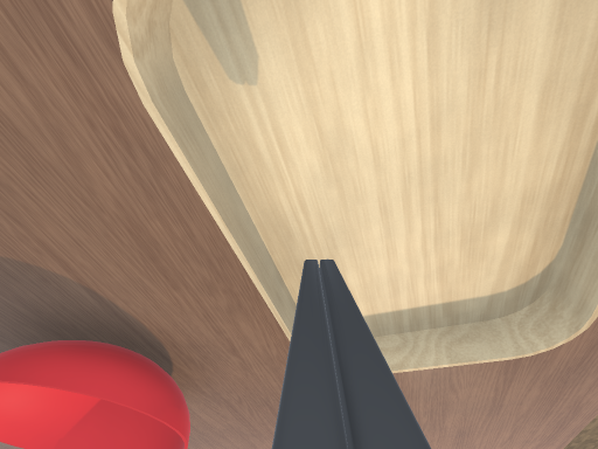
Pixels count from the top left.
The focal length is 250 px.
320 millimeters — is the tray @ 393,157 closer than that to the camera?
Yep.

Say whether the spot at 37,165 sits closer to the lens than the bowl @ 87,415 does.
Yep.

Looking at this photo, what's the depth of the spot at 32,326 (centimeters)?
Roughly 23.1 centimeters.

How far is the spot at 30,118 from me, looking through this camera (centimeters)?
Roughly 12.4 centimeters.

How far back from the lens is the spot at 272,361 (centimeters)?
Roughly 25.4 centimeters.

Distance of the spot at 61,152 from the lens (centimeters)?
Roughly 13.4 centimeters.

